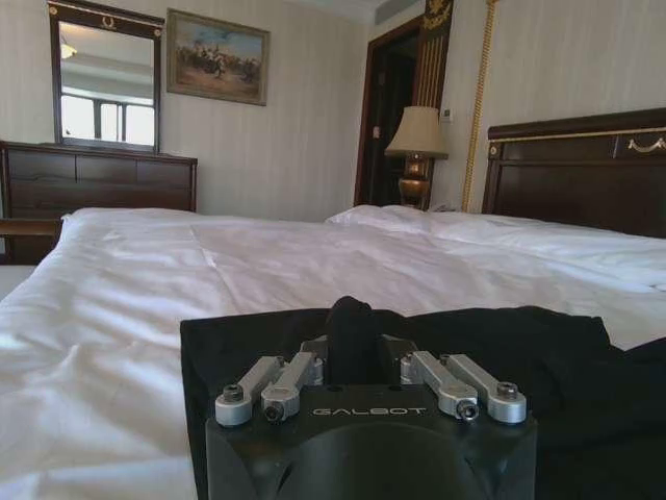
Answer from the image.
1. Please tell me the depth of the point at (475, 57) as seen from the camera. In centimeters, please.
262.7
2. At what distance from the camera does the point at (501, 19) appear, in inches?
96.1
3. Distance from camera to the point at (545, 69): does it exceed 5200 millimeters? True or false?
false
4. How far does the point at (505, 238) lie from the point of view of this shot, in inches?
47.5
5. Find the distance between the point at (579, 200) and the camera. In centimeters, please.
201.1
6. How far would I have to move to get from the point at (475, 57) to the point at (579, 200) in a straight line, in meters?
1.214
